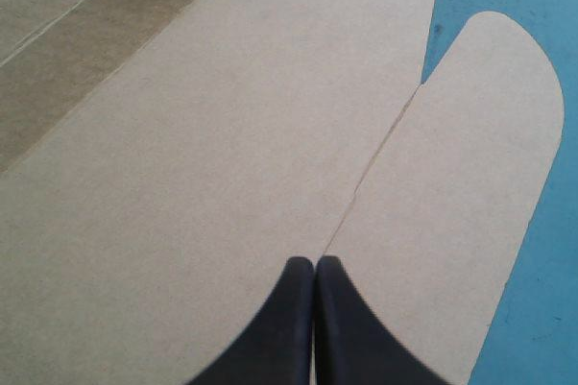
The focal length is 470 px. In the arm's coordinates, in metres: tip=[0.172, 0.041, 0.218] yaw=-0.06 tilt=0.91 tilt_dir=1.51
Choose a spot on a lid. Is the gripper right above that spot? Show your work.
Lid: at (193, 179)
Spot straight below the gripper: (303, 374)
Gap right in the picture ~ -0.073 m
Gap up in the picture ~ 0.112 m
Picture right, in the arm's axes = (cos(yaw), sin(yaw)) = (cos(-0.06), sin(-0.06)) = (0.998, -0.060)
Picture up, in the arm's axes = (-sin(yaw), cos(yaw)) = (0.060, 0.998)
Move = gap right * picture right + gap up * picture up = -0.073 * (0.998, -0.060) + 0.112 * (0.060, 0.998) = (-0.066, 0.116) m
Goal = tip + move = (0.172, 0.041) + (-0.066, 0.116) = (0.106, 0.157) m
Length of the move = sqrt((-0.066)**2 + 0.116**2) = 0.133 m
Lined up (within 0.02 m)? 0.133 >= 0.02, so no
